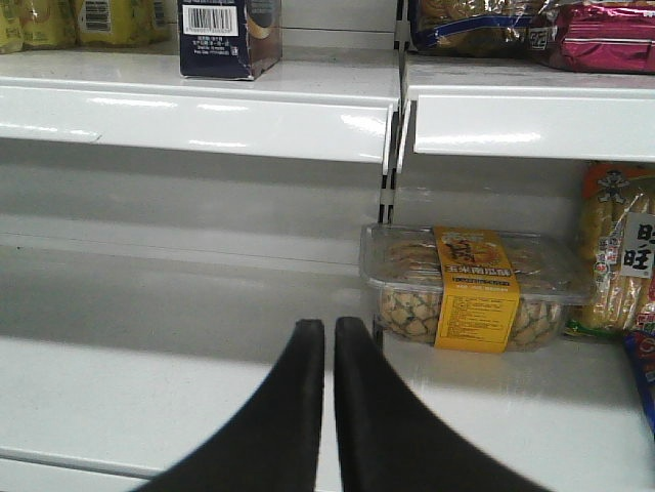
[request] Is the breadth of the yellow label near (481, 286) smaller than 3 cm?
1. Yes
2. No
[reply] 2.
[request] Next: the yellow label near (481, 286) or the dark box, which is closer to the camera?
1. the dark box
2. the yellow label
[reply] 1.
